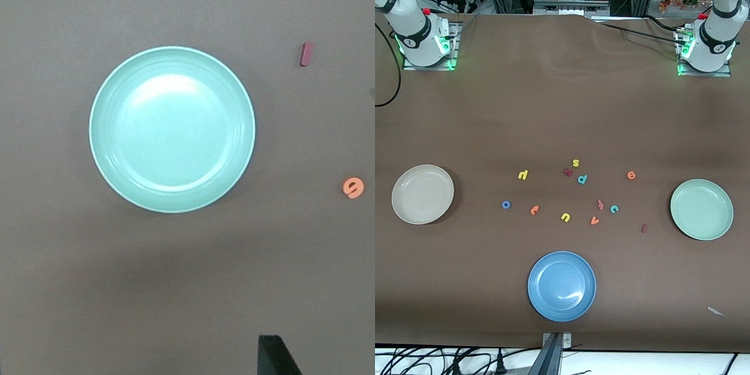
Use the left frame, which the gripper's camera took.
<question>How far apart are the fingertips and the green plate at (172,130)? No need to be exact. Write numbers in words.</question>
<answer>three hundred ninety-five millimetres</answer>
